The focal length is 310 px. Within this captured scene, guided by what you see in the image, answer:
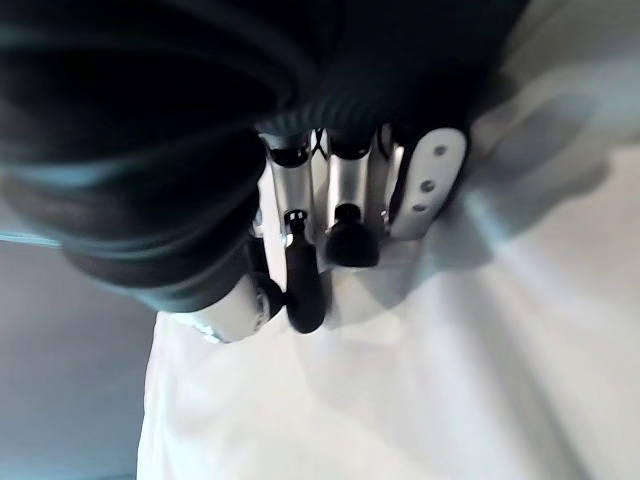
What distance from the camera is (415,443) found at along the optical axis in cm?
11.1

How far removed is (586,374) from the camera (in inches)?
2.99

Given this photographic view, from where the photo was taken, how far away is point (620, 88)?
0.232 ft

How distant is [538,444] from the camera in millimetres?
82

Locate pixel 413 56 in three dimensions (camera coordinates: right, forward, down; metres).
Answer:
(0.024, 0.071, -0.045)

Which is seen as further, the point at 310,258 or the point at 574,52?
the point at 310,258

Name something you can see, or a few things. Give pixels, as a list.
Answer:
- white cloth (479, 351)

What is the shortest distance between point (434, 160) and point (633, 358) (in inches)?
2.55

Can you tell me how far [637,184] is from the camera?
7.1cm

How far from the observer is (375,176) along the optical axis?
125 mm

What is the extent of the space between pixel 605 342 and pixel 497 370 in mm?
27

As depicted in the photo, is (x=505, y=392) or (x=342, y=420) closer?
(x=505, y=392)

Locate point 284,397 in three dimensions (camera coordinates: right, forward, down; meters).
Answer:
(-0.010, 0.148, 0.066)

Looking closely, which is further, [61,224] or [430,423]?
[430,423]

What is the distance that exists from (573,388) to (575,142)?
0.06 meters

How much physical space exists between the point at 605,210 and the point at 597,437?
0.176 ft

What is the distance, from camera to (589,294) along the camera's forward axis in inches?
3.01

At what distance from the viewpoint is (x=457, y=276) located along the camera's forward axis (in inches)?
4.05
